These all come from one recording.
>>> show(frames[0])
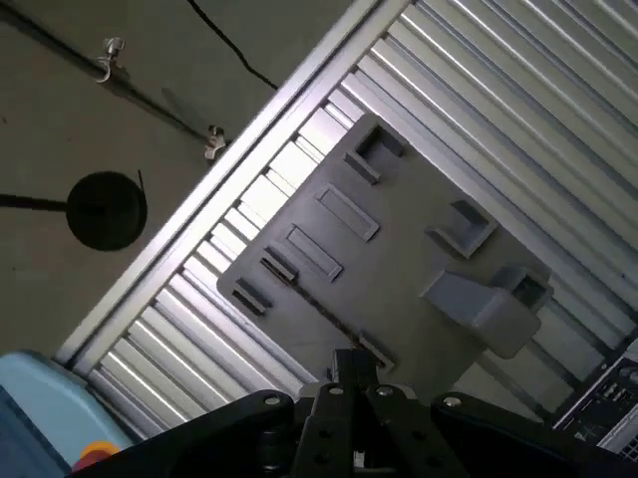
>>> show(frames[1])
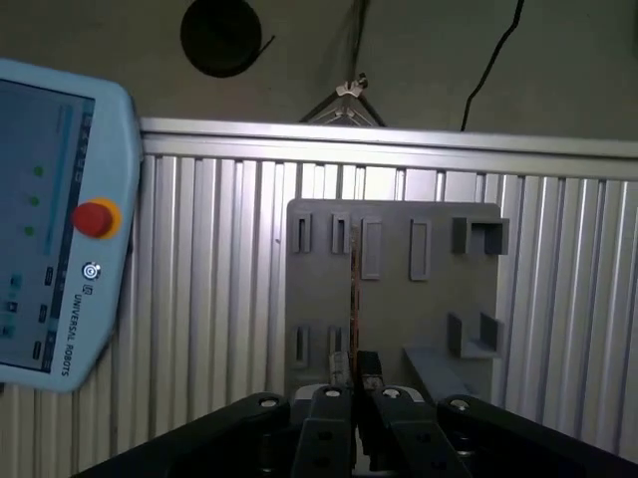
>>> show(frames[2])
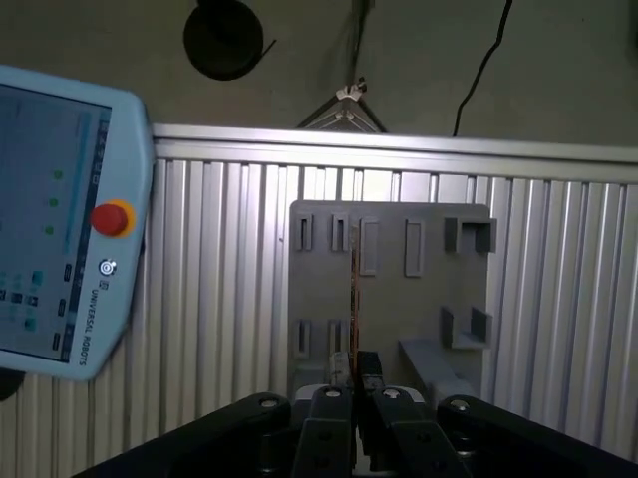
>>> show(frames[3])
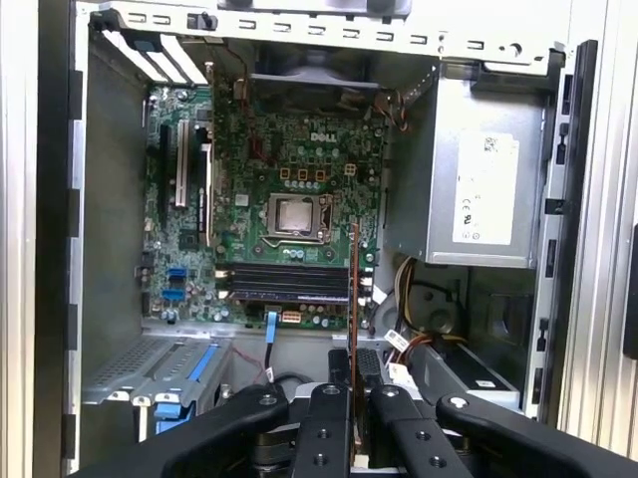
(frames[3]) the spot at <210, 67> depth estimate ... 34cm
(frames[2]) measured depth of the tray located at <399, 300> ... 41cm
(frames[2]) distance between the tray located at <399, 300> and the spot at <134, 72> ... 122cm
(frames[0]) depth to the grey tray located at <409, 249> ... 34cm
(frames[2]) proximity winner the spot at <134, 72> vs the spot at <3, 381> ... the spot at <3, 381>
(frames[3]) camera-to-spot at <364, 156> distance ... 41cm
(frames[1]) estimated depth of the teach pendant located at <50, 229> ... 36cm
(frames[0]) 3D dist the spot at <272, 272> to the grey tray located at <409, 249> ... 12cm
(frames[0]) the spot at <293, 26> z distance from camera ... 116cm
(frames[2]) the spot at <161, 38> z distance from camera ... 122cm
